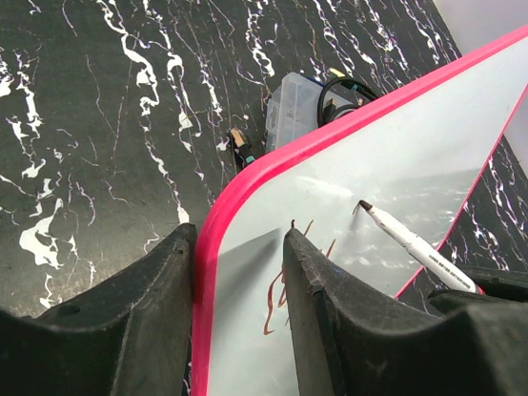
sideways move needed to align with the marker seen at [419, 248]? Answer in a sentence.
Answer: Measured left/right from the fingertips, the marker seen at [419, 248] sits 9.1 cm to the right.
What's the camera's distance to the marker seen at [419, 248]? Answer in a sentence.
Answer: The photo places the marker seen at [419, 248] at a depth of 20.8 cm.
